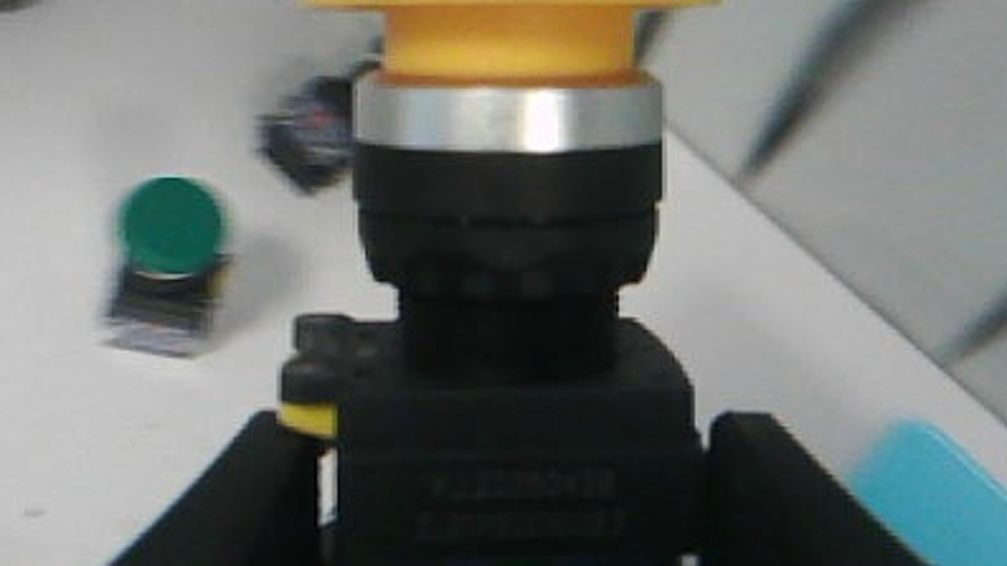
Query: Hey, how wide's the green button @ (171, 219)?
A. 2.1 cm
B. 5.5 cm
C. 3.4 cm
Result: C. 3.4 cm
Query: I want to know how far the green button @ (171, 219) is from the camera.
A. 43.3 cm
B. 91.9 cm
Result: A. 43.3 cm
